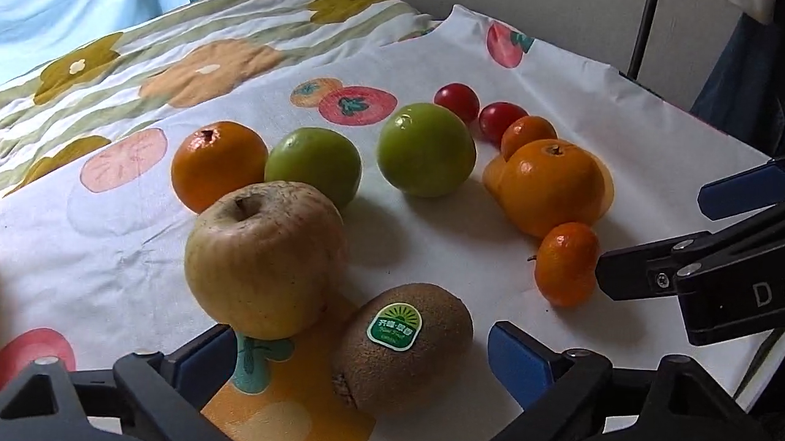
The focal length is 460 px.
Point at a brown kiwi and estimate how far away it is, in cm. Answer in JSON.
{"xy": [402, 356], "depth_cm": 15.6}
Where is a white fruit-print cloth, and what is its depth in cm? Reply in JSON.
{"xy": [584, 89], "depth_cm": 27.3}
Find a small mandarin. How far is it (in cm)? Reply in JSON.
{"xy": [566, 261], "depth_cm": 18.5}
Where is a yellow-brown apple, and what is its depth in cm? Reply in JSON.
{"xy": [264, 256], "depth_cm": 16.6}
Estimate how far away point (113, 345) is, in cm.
20.6
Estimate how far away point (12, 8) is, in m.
1.03
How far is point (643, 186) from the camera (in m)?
0.24
